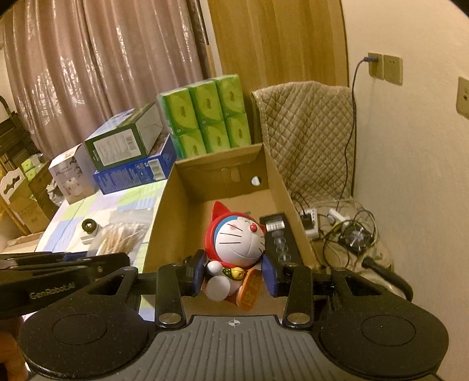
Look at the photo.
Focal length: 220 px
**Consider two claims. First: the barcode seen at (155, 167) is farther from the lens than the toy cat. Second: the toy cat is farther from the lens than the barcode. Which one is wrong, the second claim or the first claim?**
The second claim.

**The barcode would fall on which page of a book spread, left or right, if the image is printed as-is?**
Left.

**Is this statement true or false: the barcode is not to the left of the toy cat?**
False.

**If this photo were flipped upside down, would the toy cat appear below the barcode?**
No.

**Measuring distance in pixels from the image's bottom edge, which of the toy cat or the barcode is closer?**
The toy cat.

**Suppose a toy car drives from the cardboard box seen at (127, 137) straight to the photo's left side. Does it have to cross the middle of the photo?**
No.

